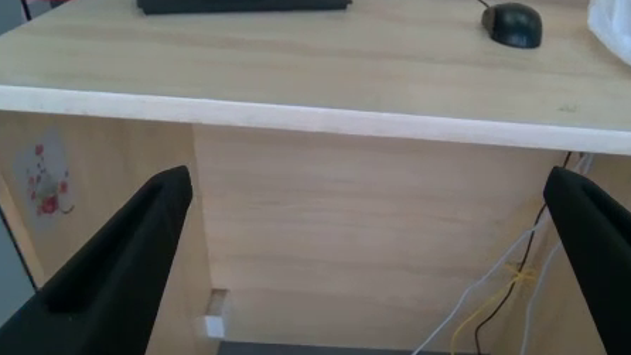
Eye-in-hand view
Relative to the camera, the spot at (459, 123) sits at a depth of 324mm.
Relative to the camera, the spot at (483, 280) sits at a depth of 1029mm.
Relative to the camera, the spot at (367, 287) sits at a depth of 1067mm.
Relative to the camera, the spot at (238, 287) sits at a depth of 1086mm.
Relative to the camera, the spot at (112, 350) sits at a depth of 83mm.
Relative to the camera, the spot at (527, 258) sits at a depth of 979mm.
